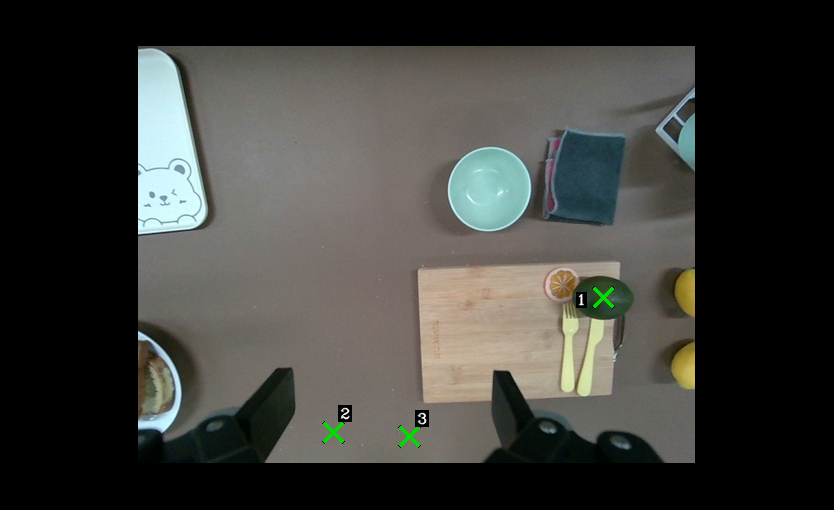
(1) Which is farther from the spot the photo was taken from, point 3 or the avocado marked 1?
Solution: Point 3, it's more distant.
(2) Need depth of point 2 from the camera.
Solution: 61.0cm.
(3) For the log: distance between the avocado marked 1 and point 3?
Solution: My estimate is 41.0cm.
